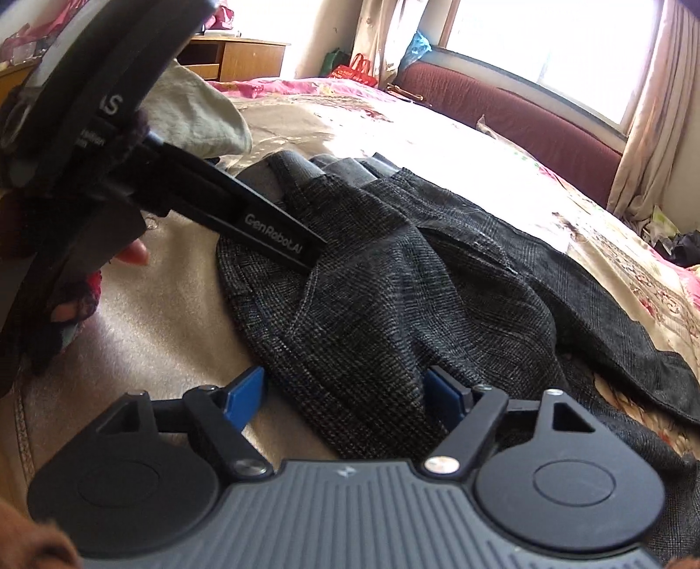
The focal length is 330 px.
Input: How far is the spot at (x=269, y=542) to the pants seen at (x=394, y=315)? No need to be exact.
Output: It's about 131 mm.
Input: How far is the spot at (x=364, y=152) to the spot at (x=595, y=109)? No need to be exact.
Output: It's about 2245 mm.
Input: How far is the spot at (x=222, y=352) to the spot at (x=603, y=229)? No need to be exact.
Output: It's about 847 mm.
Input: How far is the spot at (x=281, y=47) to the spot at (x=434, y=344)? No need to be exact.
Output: It's about 1643 mm.
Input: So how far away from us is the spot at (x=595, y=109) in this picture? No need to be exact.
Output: The camera is 1446 mm from the spot at (x=595, y=109).
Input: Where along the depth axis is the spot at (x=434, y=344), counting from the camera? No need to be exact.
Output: Around 167 mm.
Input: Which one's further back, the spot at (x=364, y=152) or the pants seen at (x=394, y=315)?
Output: I think the spot at (x=364, y=152).
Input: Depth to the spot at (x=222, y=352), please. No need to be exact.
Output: About 159 mm from the camera.
